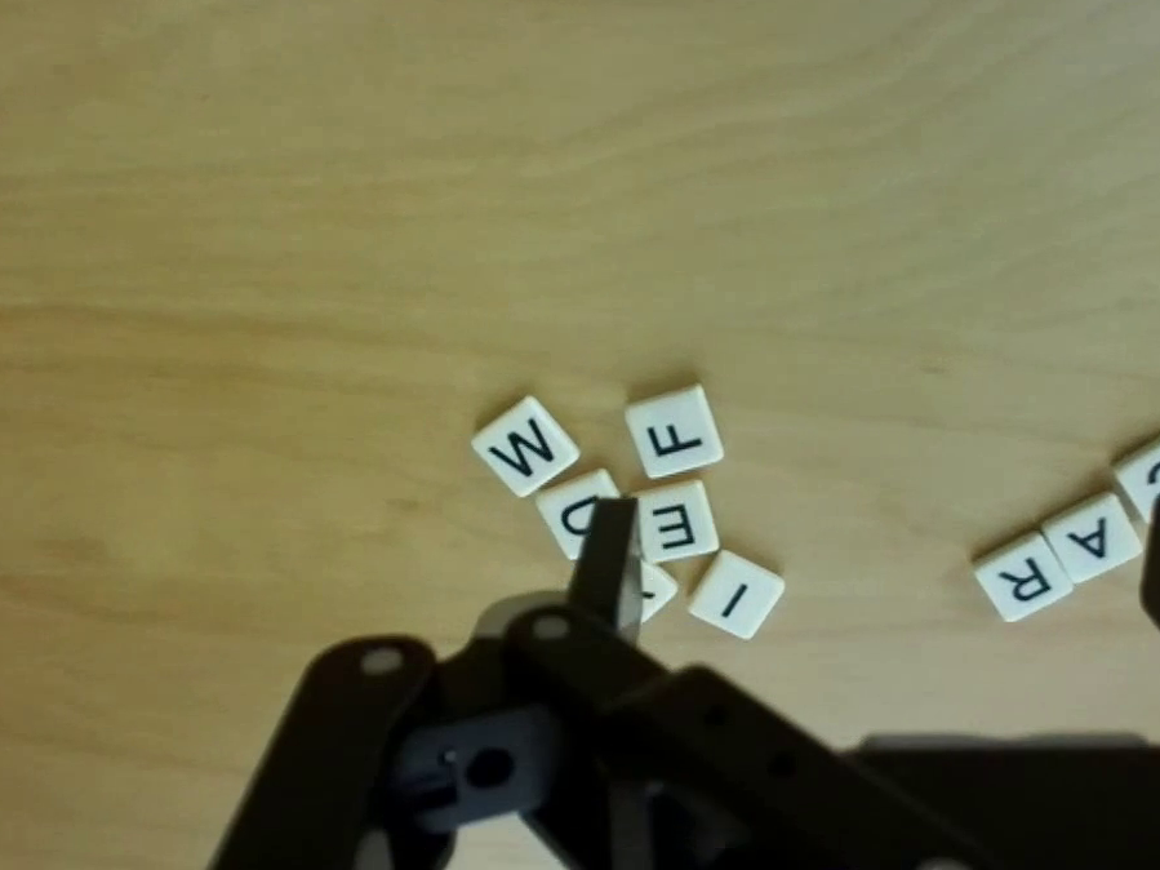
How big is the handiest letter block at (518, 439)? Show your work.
Real size: about 1.9 cm
Endpoints: (499, 417), (551, 477)
Size in the image = sqrt((551 - 499)^2 + (477 - 417)^2) = 79 px
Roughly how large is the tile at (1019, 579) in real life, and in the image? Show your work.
Real size: about 1.9 cm
Endpoints: (989, 598), (1056, 558)
Size in the image = sqrt((1056 - 989)^2 + (598 - 558)^2) = 78 px
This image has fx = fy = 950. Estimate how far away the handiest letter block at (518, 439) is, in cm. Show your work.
Distance from the camera = focal length * real size / size in the image = 950 * 1.9 / 79 = 22.8 cm
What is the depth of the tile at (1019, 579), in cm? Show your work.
Distance from the camera = focal length * real size / size in the image = 950 * 1.9 / 78 = 23.1 cm
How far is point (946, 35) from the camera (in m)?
0.19
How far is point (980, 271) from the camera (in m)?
0.21
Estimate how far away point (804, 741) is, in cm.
8.8
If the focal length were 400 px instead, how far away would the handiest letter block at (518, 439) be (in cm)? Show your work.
Distance from the camera = focal length * real size / size in the image = 400 * 1.9 / 79 = 9.6 cm
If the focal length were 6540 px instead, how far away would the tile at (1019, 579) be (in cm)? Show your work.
Distance from the camera = focal length * real size / size in the image = 6540 * 1.9 / 78 = 159.3 cm
